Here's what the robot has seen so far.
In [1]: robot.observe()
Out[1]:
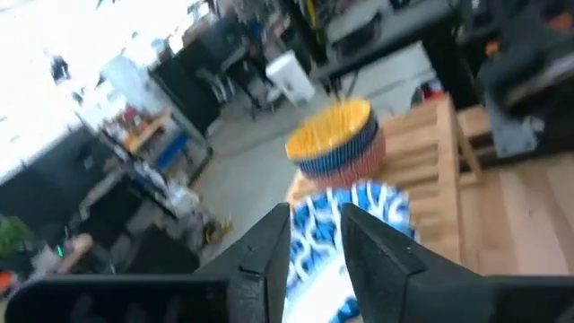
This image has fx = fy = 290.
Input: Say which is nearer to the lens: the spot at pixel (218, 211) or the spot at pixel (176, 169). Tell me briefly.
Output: The spot at pixel (218, 211), I think.
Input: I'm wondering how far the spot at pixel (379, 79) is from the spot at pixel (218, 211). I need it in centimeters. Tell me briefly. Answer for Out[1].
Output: Best guess: 224 cm.
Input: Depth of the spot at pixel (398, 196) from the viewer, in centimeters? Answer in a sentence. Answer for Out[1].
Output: The depth is 26 cm.
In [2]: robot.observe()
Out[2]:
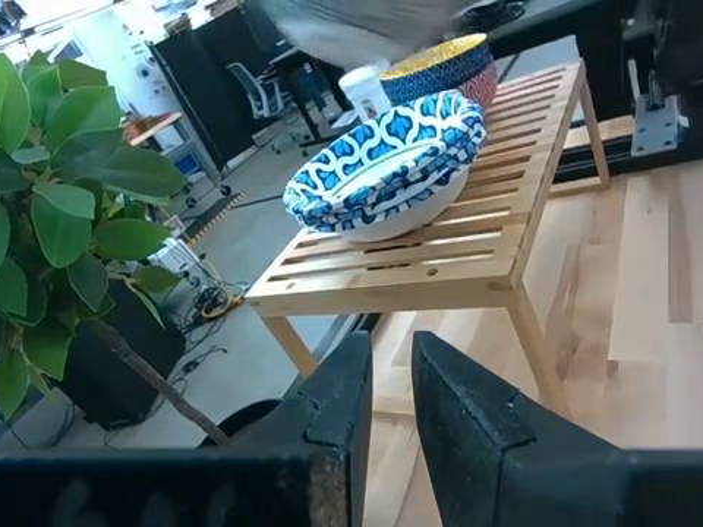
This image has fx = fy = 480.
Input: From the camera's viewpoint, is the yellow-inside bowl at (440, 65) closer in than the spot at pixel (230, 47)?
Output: yes
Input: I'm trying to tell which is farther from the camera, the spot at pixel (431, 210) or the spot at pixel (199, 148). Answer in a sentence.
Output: The more distant is the spot at pixel (199, 148).
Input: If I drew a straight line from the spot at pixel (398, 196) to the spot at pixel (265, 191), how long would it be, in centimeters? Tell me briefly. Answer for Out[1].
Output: Straight line: 268 cm.
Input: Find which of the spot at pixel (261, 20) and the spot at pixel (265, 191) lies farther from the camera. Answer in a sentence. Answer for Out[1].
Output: The more distant is the spot at pixel (261, 20).
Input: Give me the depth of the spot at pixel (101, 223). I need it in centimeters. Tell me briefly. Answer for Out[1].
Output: 289 cm from the camera.
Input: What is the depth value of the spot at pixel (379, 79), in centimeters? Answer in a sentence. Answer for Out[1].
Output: It's 299 cm away.
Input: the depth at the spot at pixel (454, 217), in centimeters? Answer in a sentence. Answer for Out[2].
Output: The spot at pixel (454, 217) sits about 38 cm away.
